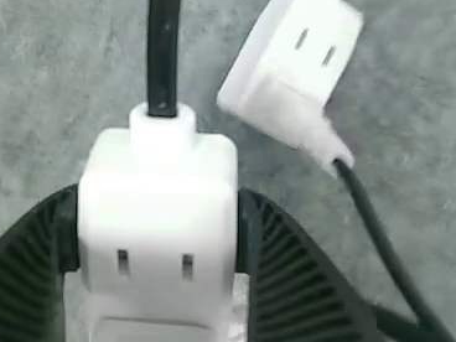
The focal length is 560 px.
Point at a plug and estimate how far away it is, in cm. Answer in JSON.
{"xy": [284, 76], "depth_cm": 18.1}
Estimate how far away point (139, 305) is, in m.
0.120
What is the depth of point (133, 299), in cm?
11.9
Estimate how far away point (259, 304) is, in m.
0.094
